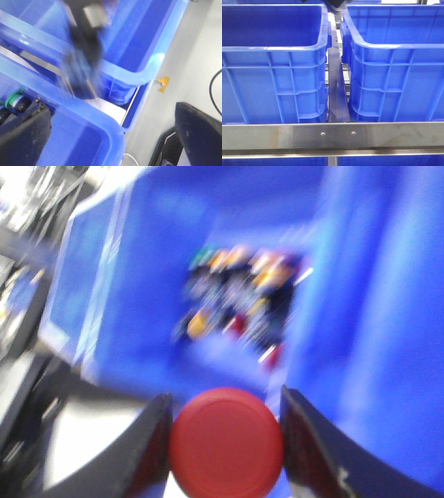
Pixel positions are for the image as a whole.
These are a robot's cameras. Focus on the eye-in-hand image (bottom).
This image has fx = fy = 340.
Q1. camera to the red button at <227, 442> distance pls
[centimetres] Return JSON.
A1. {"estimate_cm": 9.8}

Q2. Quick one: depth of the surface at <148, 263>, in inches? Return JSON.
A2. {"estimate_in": 20.2}

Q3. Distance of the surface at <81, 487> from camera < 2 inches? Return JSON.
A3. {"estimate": false}

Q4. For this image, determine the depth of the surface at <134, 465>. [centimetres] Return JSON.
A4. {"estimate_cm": 7.4}

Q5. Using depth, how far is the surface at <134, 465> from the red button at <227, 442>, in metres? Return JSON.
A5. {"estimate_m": 0.032}

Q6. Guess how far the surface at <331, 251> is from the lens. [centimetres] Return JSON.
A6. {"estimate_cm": 19.0}

